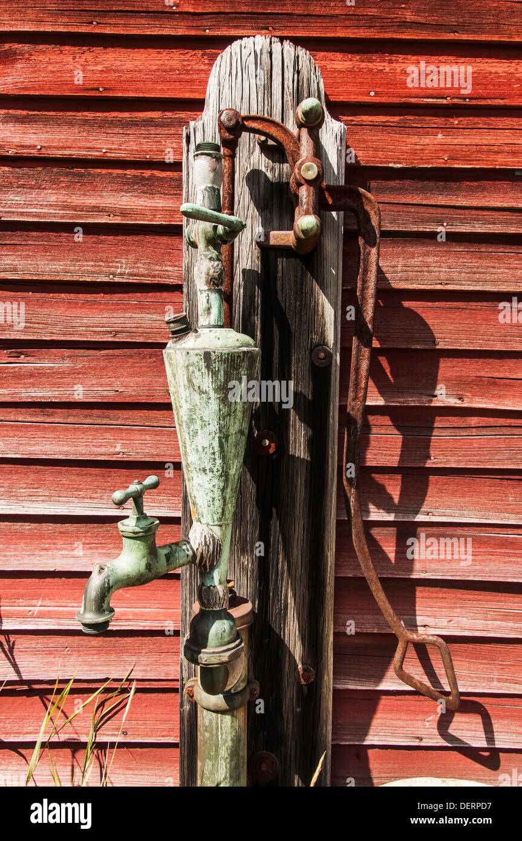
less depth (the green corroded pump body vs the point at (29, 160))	green corroded pump body
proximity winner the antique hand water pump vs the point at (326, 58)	antique hand water pump
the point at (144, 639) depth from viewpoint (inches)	45.1
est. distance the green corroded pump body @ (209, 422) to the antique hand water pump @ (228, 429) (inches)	1.2
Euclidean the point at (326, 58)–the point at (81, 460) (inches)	35.5
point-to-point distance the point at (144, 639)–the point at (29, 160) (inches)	38.4
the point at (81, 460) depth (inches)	44.5
